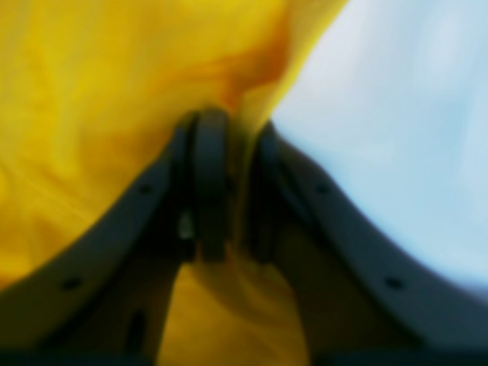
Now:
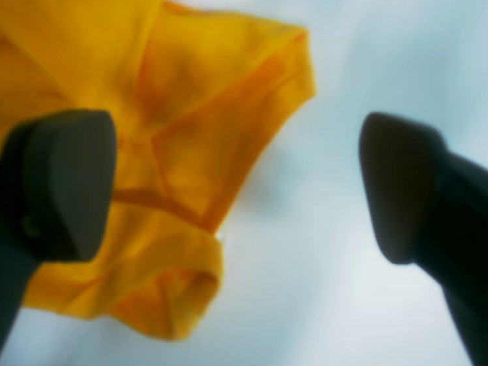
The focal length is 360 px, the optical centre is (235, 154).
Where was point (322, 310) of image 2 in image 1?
out of view
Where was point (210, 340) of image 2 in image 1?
out of view
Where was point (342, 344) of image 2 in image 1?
out of view
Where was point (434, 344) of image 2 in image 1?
out of view
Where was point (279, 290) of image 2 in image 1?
out of view
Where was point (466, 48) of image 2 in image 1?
out of view
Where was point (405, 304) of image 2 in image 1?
out of view
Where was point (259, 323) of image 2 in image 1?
out of view
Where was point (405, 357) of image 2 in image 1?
out of view
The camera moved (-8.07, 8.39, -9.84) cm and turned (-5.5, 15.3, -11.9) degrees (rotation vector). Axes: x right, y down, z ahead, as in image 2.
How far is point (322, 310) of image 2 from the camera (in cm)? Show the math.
Same point in image 1: out of view, so can't triangulate
Depth ≈ 21.2 cm
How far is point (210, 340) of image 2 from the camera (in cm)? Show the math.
Same point in image 1: out of view, so can't triangulate
Depth ≈ 21.5 cm
